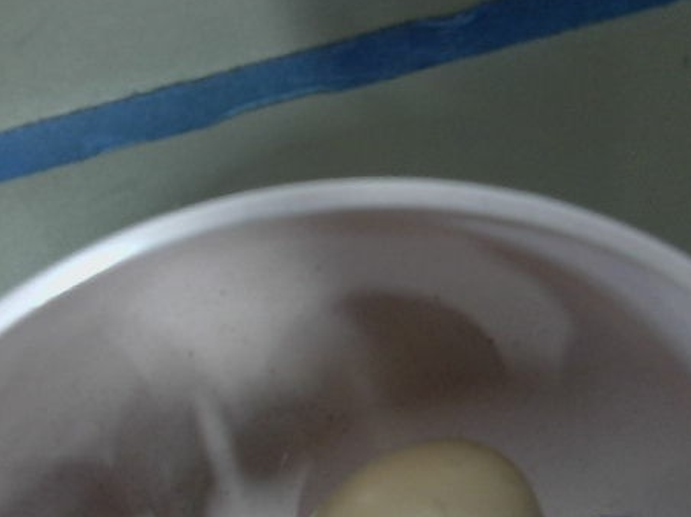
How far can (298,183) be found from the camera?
151mm

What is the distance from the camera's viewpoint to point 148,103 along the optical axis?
14.6 centimetres

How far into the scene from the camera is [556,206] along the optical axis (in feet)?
0.501

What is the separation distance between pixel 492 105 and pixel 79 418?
108mm

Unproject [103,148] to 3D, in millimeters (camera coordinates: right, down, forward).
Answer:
(-50, -23, 147)

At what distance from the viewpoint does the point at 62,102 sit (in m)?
0.145

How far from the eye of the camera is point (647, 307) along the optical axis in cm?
15.6

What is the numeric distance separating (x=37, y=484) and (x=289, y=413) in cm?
5.3

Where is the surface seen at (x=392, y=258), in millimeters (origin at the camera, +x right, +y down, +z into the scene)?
(10, 0, 148)

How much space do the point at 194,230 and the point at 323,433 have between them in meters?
0.053

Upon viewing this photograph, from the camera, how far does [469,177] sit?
153mm

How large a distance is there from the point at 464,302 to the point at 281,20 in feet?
0.229

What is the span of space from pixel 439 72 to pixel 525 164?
0.088ft

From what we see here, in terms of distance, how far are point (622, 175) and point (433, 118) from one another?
0.043 metres

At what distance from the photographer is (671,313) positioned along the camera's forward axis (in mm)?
157

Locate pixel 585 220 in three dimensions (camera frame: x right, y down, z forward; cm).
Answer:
(5.1, -0.8, 15.4)

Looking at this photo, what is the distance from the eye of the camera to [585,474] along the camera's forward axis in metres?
0.157

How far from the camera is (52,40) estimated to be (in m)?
0.143
